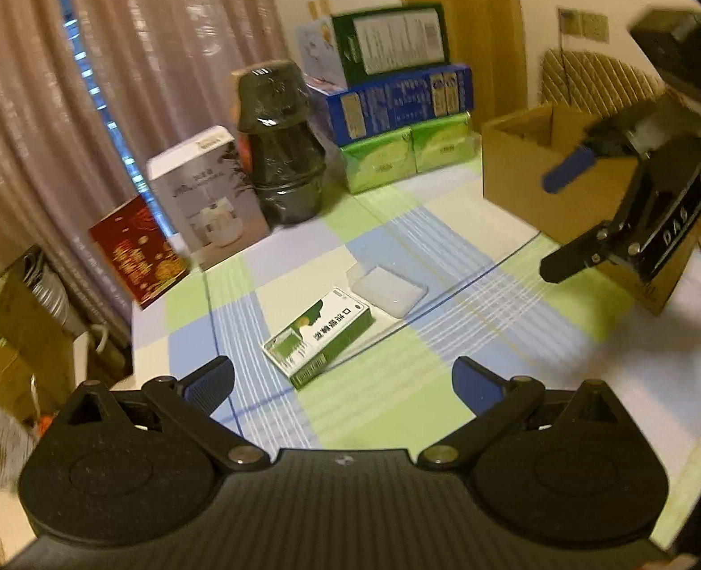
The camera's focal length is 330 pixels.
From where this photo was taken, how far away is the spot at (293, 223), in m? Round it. 0.55
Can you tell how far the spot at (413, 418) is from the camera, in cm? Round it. 29
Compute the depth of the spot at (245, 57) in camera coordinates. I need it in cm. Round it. 109
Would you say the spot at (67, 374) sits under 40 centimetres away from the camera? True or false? False.
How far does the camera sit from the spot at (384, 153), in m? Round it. 0.53
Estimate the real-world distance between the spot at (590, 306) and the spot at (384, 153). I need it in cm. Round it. 40
